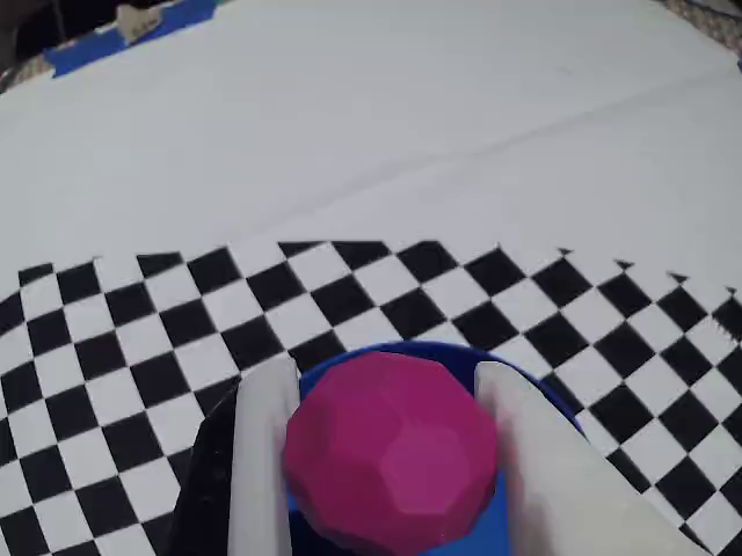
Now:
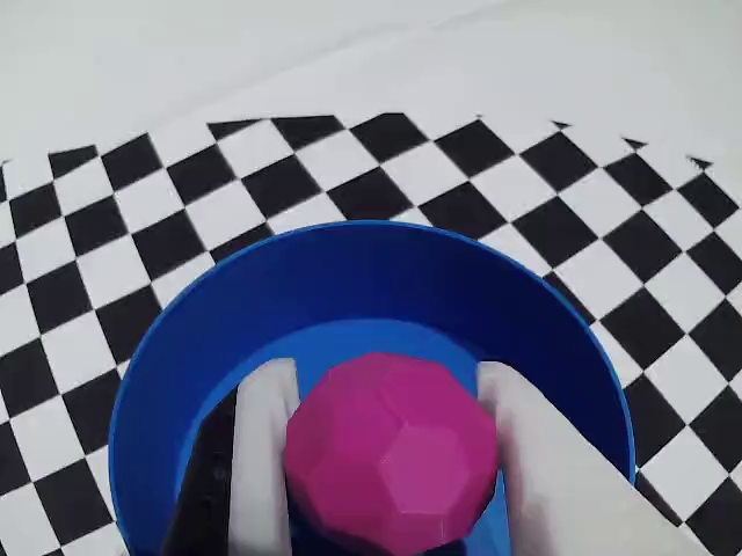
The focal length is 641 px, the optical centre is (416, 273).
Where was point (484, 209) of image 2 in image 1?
[502, 322]
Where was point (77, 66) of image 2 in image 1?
[152, 174]
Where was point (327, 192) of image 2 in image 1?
[380, 307]
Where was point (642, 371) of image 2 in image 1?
[619, 445]
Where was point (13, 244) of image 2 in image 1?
[113, 332]
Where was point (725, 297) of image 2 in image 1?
[689, 388]
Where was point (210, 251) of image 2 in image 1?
[288, 350]
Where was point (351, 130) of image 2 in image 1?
[397, 255]
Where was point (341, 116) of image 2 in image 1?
[388, 242]
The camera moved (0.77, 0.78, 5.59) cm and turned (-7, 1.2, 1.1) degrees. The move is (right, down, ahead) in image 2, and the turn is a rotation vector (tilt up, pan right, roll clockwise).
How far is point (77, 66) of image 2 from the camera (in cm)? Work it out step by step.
In image 1: (152, 174)
Lens distortion: too large to triangulate
Depth: about 22.2 cm
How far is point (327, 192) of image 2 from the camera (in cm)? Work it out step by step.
In image 1: (380, 307)
Lens distortion: small
Corrected for the turn = (380, 307) rotated by (7, -1.2, -1.1) degrees = (366, 229)
Parallax in x = 366 - 327 = 39 px
Pixels from centre = 366 - 416 = -50 px
Depth = (focal length * move right - pixels from centre * move ahead) / parallax = (641 * 0.77 - (-50) * 5.59) / 39 = (493.57 - (-279.5)) / 39 = 773.07 / 39 = 19.8 cm
